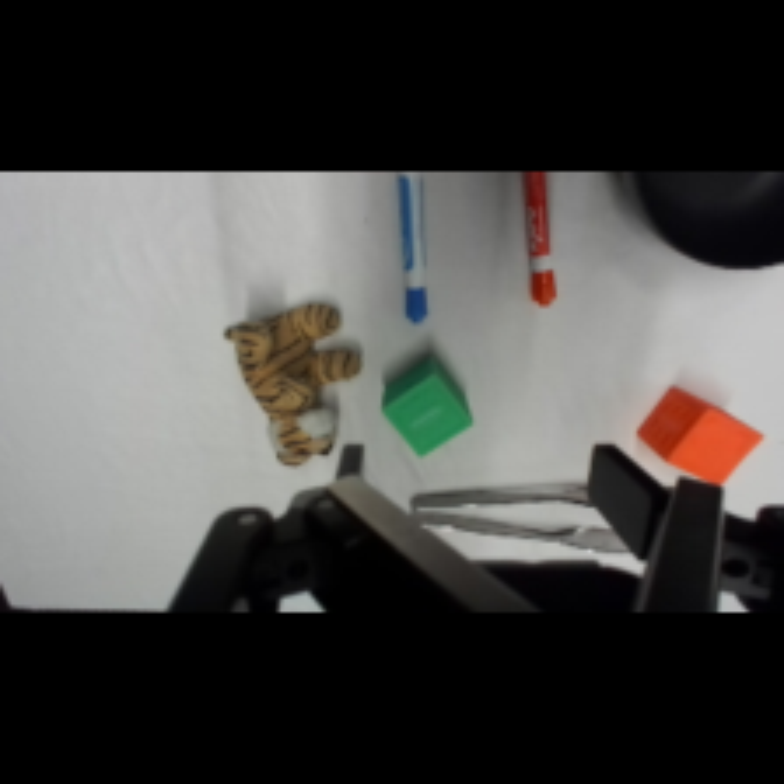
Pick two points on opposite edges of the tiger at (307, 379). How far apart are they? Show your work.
True size ≈ 11.5 cm
Endpoints: (278, 312), (334, 440)
Size in the image = sqrt((334 - 278)^2 + (440 - 312)^2) = 140 px
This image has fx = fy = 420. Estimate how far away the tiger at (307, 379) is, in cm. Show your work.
Depth = focal length * true size / size in the image = 420 * 11.5 / 140 = 34.5 cm
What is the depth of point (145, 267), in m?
0.357
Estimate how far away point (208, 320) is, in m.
0.371
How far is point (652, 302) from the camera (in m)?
0.352
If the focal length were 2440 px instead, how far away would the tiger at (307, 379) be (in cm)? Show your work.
Depth = focal length * true size / size in the image = 2440 * 11.5 / 140 = 200.4 cm
